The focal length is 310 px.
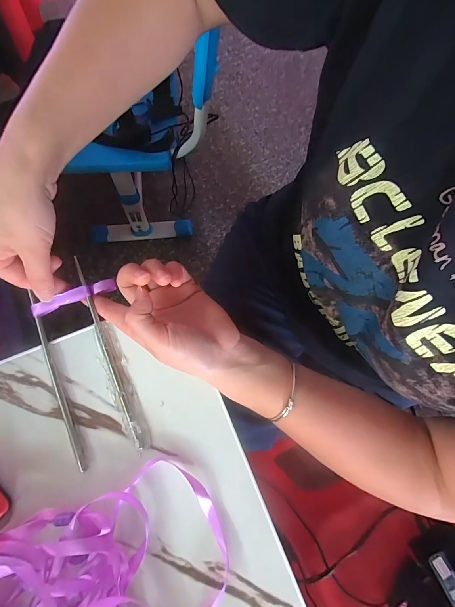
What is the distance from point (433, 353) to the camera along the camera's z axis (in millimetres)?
209

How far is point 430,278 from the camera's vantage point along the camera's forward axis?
0.183m

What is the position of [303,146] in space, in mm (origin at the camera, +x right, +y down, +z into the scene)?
(276, -586, 1187)

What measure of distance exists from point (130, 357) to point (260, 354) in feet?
0.383

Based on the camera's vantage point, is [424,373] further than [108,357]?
No

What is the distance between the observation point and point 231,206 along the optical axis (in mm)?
1095

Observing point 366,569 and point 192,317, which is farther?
point 366,569

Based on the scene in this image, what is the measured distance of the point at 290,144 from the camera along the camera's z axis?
1.178m

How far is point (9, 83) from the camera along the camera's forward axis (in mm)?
969

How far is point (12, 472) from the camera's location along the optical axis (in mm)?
249

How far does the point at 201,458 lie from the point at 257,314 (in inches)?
7.53

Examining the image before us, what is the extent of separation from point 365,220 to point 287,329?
22.2 centimetres

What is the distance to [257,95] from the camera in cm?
120.3

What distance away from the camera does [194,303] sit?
27.1 centimetres

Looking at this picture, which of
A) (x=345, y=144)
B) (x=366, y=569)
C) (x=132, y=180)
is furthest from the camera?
(x=132, y=180)

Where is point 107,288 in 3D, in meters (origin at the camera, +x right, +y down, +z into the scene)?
(-0.113, -0.014, 0.284)

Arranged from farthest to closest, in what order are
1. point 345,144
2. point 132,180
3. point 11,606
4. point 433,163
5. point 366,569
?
point 132,180 > point 366,569 > point 11,606 > point 345,144 > point 433,163

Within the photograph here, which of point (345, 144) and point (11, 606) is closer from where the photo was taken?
point (345, 144)

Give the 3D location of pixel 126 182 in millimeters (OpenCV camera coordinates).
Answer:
(-258, -304, 766)

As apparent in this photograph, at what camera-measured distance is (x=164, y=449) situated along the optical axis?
26.5cm

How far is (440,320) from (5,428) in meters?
0.337

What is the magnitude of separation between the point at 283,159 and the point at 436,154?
43.19 inches

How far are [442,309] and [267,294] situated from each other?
23.0cm
